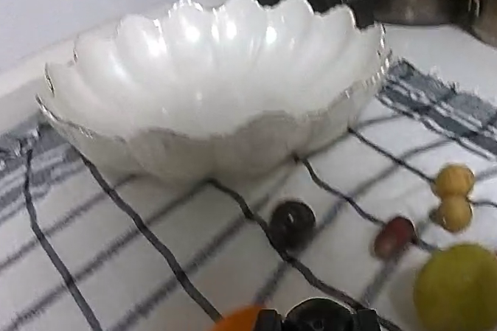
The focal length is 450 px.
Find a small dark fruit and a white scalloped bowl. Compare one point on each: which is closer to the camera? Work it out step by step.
Small dark fruit: pixel (293, 223), depth ~ 25.6 cm
White scalloped bowl: pixel (192, 93), depth ~ 39.9 cm
Depths: 25.6 < 39.9
Answer: small dark fruit
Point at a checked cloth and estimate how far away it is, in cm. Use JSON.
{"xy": [40, 293], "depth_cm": 23.4}
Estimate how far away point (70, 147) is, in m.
0.348
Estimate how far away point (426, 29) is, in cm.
56.1
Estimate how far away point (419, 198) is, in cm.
29.7
